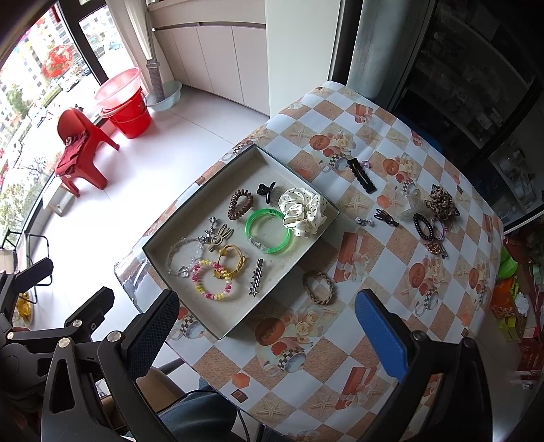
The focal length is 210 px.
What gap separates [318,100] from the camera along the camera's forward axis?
47.1cm

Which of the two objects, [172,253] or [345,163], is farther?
[345,163]

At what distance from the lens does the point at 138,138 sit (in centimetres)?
120.8

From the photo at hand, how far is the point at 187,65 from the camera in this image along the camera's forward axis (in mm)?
1032

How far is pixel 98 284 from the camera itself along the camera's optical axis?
909mm

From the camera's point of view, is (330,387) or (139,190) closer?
(330,387)

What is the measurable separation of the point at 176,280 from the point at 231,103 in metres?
1.319

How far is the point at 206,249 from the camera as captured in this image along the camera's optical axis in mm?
357

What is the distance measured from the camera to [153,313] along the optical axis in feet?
0.280

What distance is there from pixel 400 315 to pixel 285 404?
0.862 ft

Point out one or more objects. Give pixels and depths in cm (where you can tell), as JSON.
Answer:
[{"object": "pink-yellow bead bracelet", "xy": [214, 298]}, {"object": "white dotted scrunchie", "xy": [303, 211], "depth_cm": 33.7}, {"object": "black coil tie", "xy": [422, 226]}, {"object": "long black clip", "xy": [361, 177], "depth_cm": 39.6}, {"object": "shallow grey tray", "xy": [201, 197], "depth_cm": 37.3}, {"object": "braided brown bracelet", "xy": [307, 285]}]

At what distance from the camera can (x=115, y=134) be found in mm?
1246

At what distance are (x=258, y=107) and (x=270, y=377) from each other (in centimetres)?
125.9

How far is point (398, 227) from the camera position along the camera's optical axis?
0.363 m

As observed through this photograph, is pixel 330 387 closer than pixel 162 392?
Yes

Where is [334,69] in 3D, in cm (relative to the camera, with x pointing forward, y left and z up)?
(48.7, -21.5, 51.2)

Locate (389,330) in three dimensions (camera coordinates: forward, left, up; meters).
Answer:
(0.071, -0.053, -0.042)

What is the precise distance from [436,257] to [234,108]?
53.73 inches
